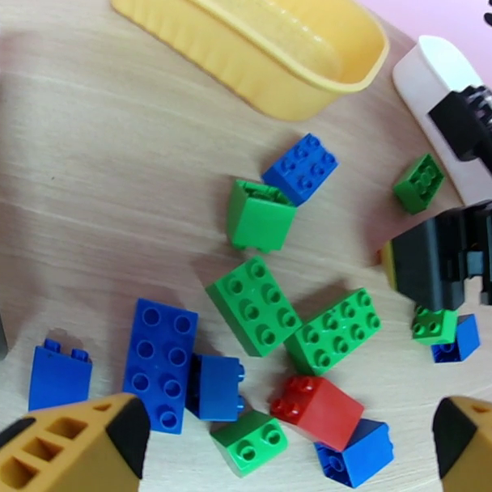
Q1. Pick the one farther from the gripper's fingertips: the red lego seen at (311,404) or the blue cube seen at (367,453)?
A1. the blue cube

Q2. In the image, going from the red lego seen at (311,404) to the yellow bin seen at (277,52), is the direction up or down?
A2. up

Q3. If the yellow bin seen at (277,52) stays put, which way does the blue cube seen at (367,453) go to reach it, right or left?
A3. left

